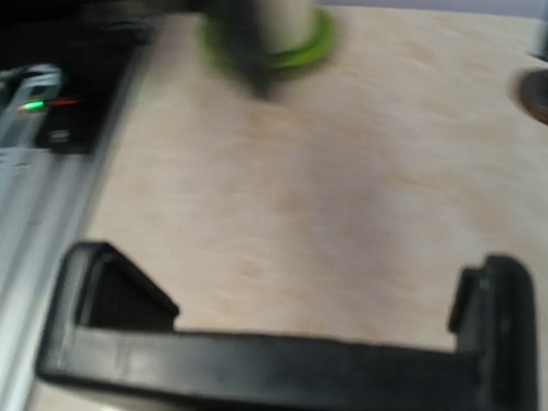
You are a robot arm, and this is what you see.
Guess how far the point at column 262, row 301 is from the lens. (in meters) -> 0.405 m
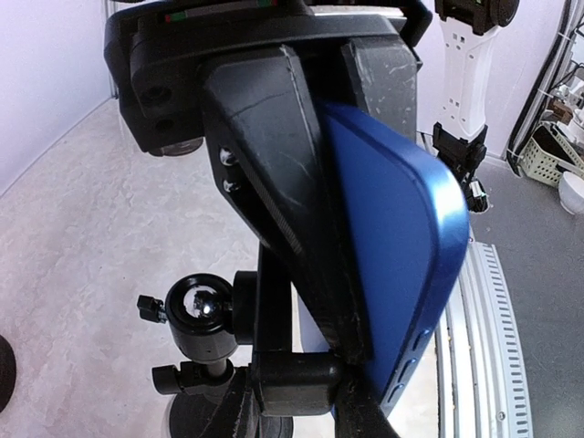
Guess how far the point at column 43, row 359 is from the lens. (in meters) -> 0.253 m
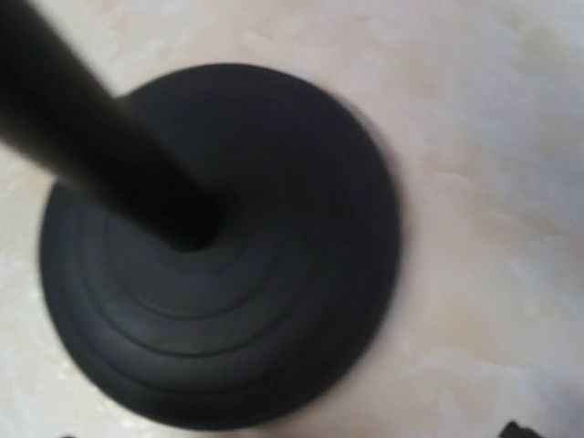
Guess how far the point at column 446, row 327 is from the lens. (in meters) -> 0.130 m
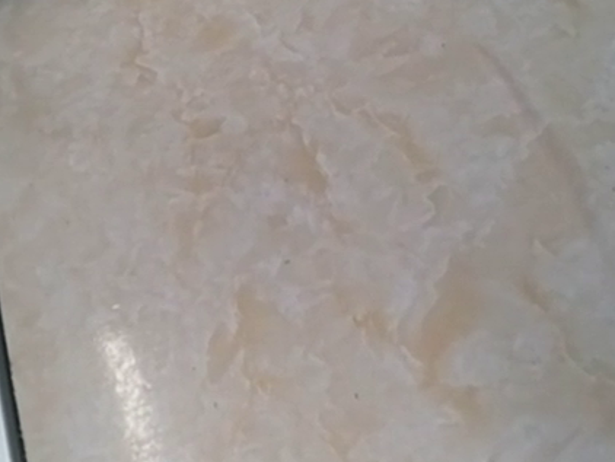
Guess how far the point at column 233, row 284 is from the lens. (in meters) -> 0.361 m
